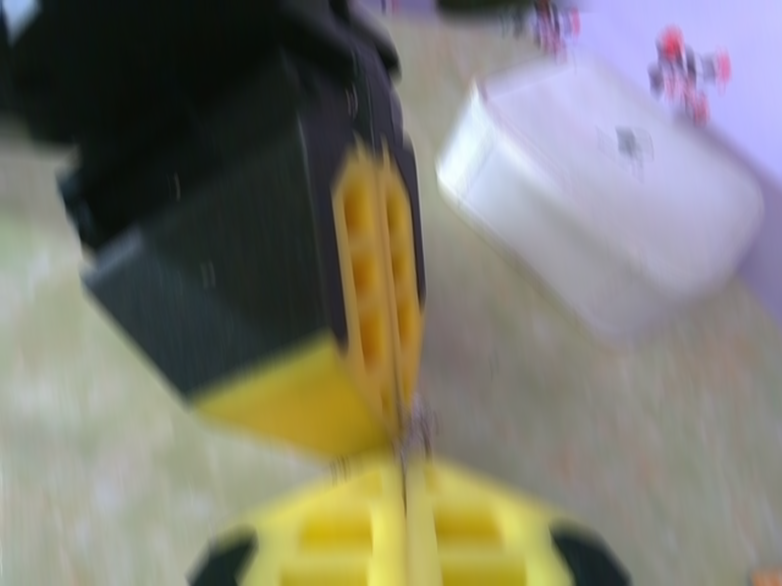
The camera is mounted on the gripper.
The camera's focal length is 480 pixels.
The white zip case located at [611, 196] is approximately 24.5 cm in width.
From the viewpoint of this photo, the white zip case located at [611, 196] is 38.1 cm away.
